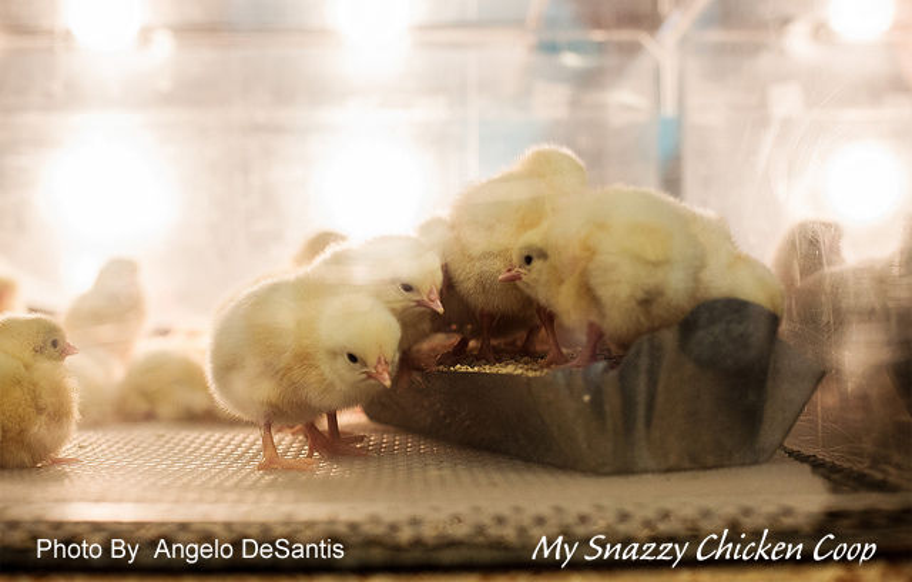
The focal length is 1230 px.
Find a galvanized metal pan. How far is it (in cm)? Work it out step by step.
Position in the image: (630, 402)
Endpoints: (374, 420), (818, 381)
Apparent size = sqrt((818 - 374)^2 + (420 - 381)^2) = 446 px
True size ≈ 17.8 cm
Depth = focal length * true size / apparent size = 1230 * 17.8 / 446 = 49.1 cm
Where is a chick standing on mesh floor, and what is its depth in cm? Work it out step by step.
Position in the image: (301, 358)
Endpoints: (214, 395), (395, 318)
Apparent size = sqrt((395 - 214)^2 + (395 - 318)^2) = 197 px
True size ≈ 8.5 cm
Depth = focal length * true size / apparent size = 1230 * 8.5 / 197 = 53.1 cm
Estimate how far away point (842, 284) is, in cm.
50.7
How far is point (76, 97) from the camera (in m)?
0.76
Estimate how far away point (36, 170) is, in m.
0.72
